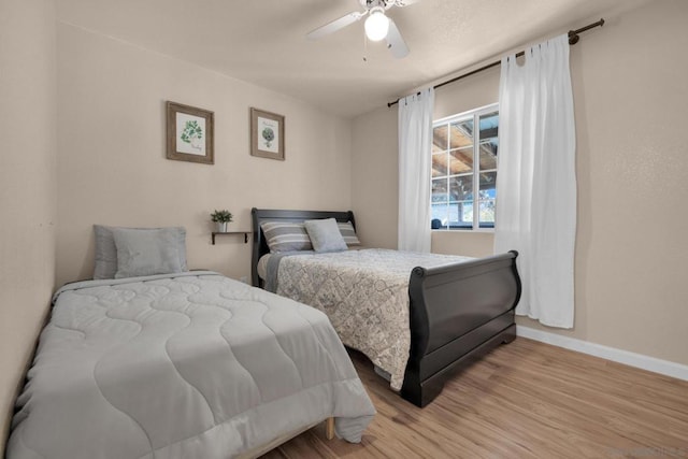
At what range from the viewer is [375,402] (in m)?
1.71

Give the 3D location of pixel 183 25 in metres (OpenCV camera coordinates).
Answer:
(-1.23, -1.57, 2.29)

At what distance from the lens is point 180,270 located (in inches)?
94.6

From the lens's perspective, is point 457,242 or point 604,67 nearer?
point 604,67

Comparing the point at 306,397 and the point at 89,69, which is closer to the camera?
the point at 306,397

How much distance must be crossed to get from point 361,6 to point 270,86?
1573 millimetres

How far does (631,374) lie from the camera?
2.03m

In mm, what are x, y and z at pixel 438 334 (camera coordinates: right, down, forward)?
(540, 605, 1712)

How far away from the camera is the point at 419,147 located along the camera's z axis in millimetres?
3355

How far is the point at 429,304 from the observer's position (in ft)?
5.42

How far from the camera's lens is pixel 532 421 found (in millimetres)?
1536

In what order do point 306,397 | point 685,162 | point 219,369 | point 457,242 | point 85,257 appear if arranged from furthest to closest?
1. point 457,242
2. point 85,257
3. point 685,162
4. point 306,397
5. point 219,369

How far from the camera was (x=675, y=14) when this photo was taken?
199 cm

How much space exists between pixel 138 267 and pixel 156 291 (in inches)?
25.0

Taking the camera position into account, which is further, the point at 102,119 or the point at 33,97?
the point at 102,119

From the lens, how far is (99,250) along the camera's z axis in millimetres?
2287

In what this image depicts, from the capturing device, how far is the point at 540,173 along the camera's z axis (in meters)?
2.49

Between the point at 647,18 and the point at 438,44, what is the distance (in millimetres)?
1403

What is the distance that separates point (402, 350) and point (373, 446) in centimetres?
47

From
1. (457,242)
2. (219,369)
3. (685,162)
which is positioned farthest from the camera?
(457,242)

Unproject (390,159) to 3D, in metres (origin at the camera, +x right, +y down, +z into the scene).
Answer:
(0.60, -0.90, 3.83)

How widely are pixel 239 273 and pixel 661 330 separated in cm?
351

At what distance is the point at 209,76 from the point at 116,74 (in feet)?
2.52
